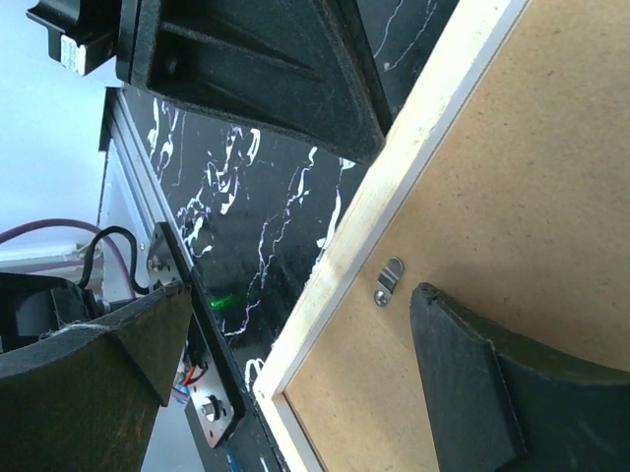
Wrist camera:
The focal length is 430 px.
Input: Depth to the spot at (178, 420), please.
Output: approx. 16.3 inches
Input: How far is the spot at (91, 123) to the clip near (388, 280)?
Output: approx. 19.3 inches
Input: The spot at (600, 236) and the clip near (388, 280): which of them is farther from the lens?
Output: the clip near (388, 280)
